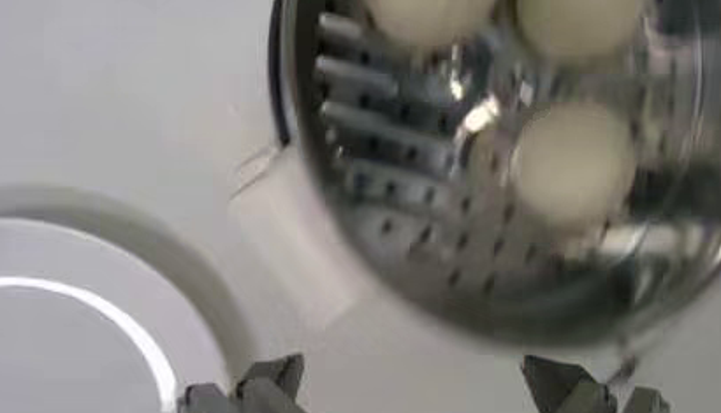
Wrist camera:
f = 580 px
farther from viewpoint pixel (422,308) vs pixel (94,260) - Pixel (94,260)
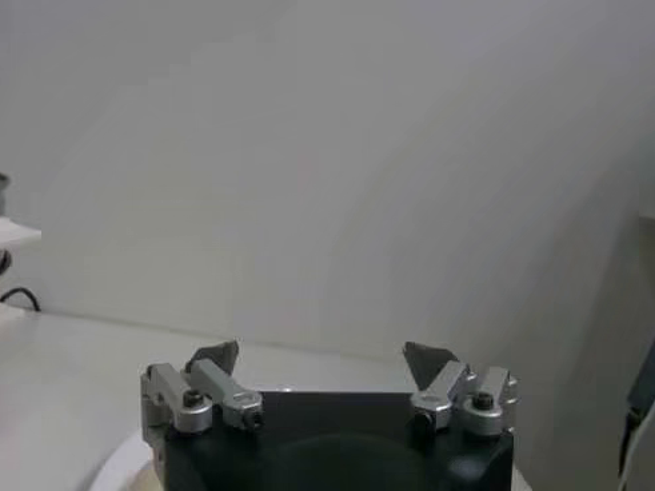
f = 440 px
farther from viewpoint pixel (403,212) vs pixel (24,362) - Pixel (403,212)
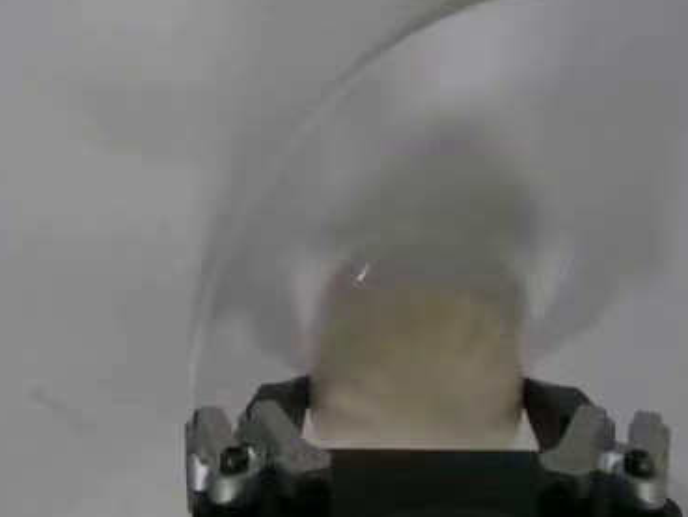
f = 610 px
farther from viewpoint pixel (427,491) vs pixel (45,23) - Pixel (45,23)
